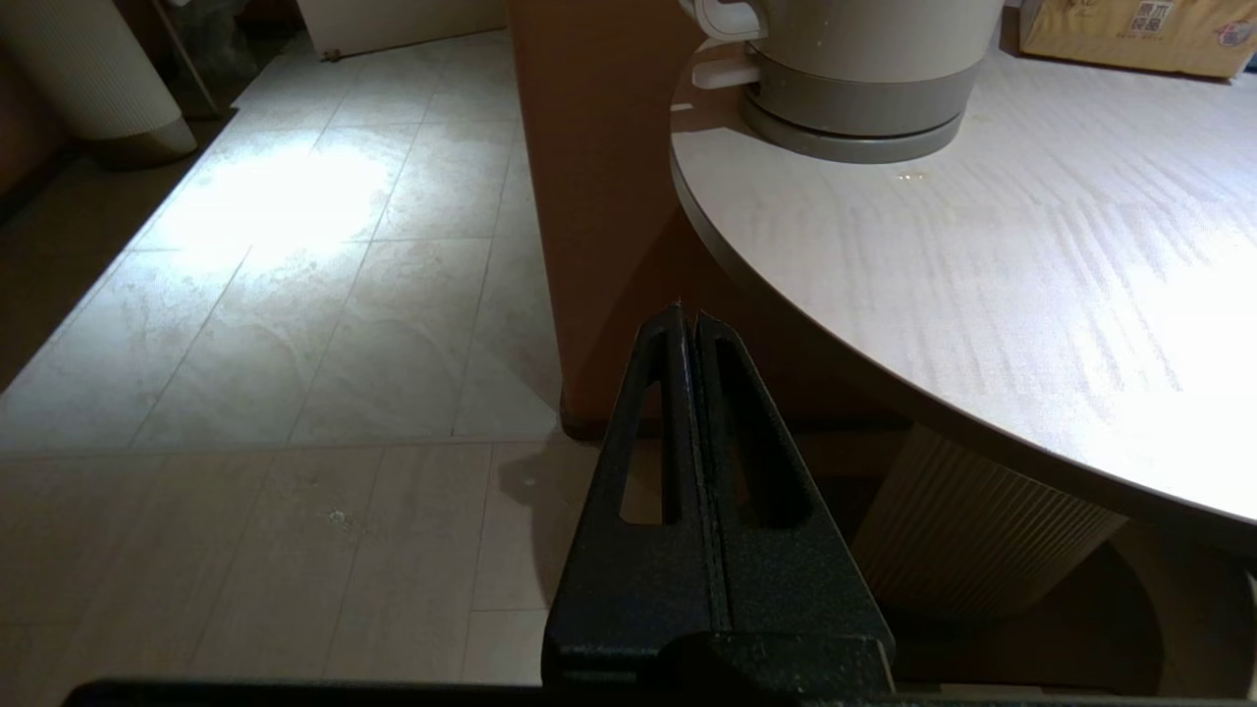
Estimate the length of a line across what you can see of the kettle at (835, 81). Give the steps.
Real size ≈ 15.6 cm
Edge pixels: (694, 81), (974, 81)
Size in pixels = 974 − 694 = 280 px
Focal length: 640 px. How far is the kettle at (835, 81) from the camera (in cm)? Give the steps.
Depth = focal length × real size / size in pixels = 640 × 15.6 / 280 = 35.7 cm
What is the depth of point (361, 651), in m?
0.872
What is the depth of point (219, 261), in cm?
140.6
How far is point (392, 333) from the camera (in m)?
1.250
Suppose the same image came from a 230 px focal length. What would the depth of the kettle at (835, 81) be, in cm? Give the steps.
Depth = focal length × real size / size in pixels = 230 × 15.6 / 280 = 12.8 cm
